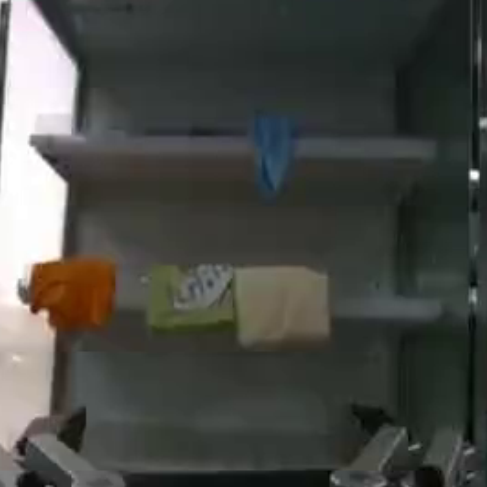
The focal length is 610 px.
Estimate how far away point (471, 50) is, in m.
1.143
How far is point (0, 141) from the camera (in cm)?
123.0
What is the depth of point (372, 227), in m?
1.628
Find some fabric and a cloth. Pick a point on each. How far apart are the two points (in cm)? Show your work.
Fabric: at (191, 293), depth ≈ 127.4 cm
Cloth: at (281, 297), depth ≈ 125.7 cm
Difference across the image ≈ 18.6 cm
Depth difference = 127.4 - 125.7 = 1.7 cm
Distance = sqrt(difference across the image^2 + depth difference^2) = sqrt(18.6^2 + 1.7^2) = 18.7 cm
